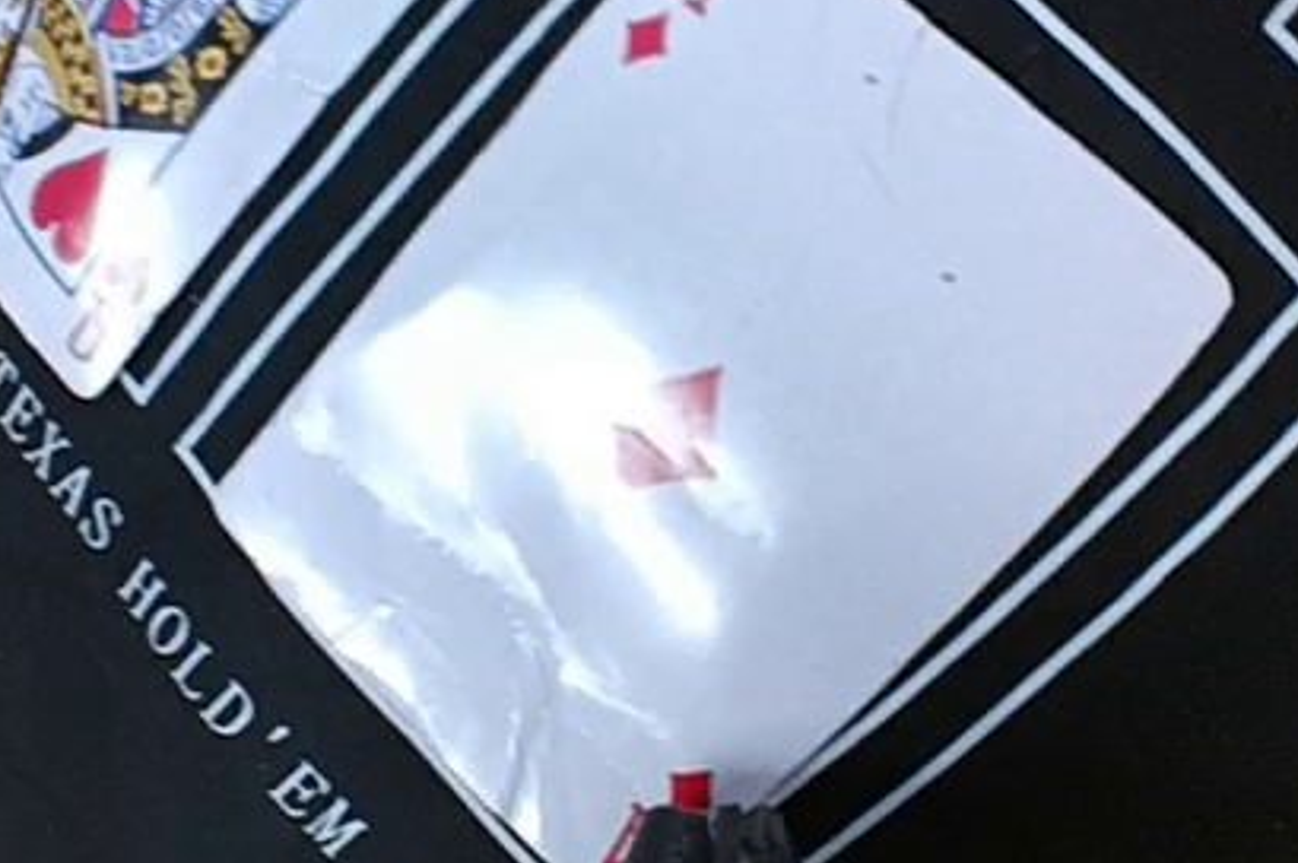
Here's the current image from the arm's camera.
> would the card at x=779, y=322 be more than 4 cm across
yes
> depth from camera for the card at x=779, y=322
9.5 cm
